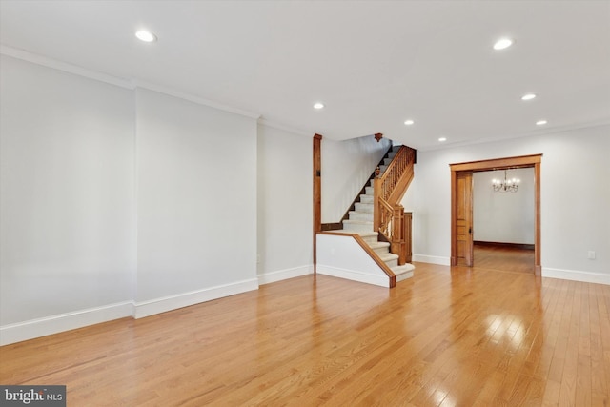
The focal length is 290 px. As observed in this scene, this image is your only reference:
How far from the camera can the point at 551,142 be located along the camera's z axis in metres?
5.45

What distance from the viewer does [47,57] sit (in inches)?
116

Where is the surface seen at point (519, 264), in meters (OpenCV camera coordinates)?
(4.89, 1.39, 6.70)

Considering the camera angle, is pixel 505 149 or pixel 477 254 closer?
pixel 505 149

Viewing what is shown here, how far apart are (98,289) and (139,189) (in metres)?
1.19

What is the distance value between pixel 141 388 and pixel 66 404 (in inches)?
16.9

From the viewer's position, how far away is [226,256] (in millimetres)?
4246

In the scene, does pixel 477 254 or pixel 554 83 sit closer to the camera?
pixel 554 83

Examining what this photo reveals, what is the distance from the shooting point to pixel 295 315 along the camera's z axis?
3482 millimetres

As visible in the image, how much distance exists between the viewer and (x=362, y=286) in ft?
15.7

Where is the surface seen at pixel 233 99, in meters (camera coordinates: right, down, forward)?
(-0.97, -1.40, 3.98)

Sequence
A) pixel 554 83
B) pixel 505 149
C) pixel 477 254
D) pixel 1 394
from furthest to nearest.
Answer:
pixel 477 254, pixel 505 149, pixel 554 83, pixel 1 394

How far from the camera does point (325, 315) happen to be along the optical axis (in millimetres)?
3486

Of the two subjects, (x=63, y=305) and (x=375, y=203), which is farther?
(x=375, y=203)

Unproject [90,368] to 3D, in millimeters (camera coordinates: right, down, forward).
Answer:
(-1708, 1310, 2340)

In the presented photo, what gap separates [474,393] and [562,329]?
188 cm

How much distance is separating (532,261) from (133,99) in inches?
342

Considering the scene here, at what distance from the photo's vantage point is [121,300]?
11.2 feet

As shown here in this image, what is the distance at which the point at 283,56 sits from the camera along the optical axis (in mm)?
2826

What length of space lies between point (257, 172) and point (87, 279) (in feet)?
8.83

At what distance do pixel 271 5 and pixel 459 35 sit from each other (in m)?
1.58

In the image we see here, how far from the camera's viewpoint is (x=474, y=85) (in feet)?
11.4

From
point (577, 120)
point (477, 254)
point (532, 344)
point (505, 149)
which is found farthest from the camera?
point (477, 254)
